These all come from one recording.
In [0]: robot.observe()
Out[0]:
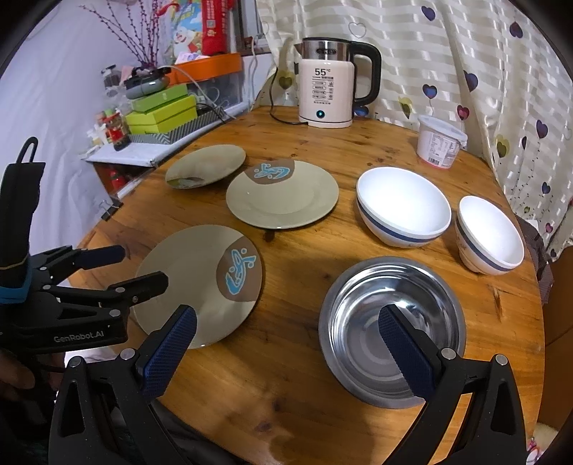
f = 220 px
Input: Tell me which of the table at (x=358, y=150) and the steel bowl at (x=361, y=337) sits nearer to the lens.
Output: the steel bowl
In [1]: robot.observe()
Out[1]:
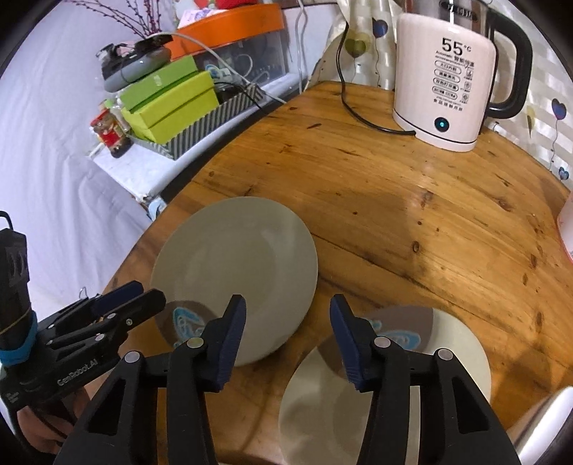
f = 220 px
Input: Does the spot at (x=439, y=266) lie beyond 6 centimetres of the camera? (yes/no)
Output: yes
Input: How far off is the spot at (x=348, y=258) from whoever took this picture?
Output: 17.1 centimetres
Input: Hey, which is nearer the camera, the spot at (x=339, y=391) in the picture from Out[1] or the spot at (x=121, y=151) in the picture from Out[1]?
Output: the spot at (x=339, y=391) in the picture from Out[1]
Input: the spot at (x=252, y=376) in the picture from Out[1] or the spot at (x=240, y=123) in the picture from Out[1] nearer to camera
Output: the spot at (x=252, y=376) in the picture from Out[1]
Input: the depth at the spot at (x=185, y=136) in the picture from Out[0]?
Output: 52.3 centimetres
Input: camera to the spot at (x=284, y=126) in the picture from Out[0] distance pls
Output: 49.7 centimetres
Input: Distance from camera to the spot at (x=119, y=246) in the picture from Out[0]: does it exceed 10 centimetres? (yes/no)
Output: yes
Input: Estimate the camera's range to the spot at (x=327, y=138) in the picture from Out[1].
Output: 26.0 centimetres
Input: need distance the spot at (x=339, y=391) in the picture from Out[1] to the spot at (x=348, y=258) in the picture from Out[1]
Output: 10.1 centimetres
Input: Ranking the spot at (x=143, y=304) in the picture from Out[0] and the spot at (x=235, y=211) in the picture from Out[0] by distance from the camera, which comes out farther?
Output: the spot at (x=235, y=211) in the picture from Out[0]
